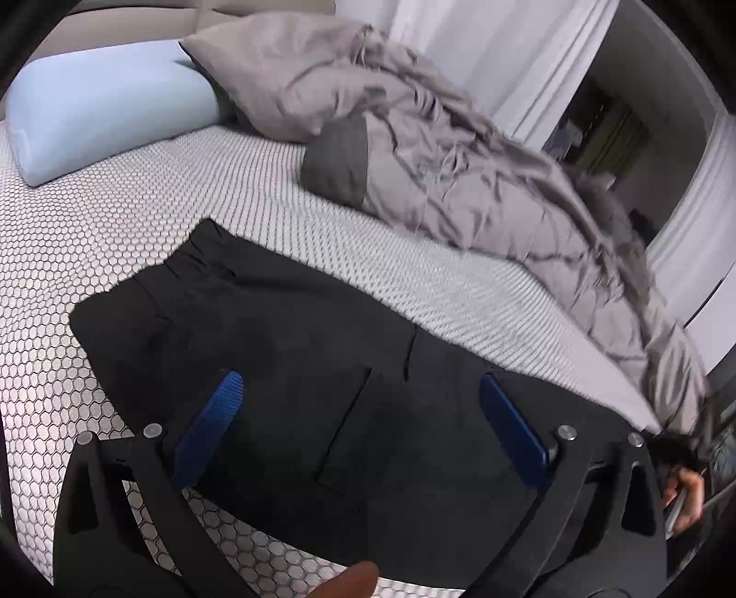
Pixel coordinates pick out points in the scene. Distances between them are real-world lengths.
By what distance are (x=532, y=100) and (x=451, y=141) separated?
3.200 ft

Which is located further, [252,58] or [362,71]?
[362,71]

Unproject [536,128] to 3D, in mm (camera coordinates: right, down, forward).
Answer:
(863, -795, 1020)

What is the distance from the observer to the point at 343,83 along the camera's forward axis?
1.228 feet

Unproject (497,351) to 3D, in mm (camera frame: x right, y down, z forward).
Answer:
(165, 70, 305)

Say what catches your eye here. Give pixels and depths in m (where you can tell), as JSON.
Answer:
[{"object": "grey duvet", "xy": [483, 184], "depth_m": 0.469}, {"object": "black pants", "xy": [294, 350]}, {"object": "sewn pocket panel", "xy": [349, 428]}, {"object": "bed", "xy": [92, 258]}]

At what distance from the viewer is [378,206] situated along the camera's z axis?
1.114 feet

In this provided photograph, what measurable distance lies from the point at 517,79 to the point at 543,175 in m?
0.99

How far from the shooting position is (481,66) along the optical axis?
968 millimetres

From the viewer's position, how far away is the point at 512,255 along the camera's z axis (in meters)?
0.45

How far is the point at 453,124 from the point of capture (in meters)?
0.51

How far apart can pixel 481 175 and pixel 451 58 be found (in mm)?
1058

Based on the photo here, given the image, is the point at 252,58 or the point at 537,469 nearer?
the point at 537,469

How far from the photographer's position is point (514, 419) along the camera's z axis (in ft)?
0.26

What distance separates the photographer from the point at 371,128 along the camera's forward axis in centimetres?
37.4

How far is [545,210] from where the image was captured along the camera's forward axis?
0.47m

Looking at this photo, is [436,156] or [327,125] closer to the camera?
[327,125]

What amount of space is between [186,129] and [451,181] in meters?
0.43
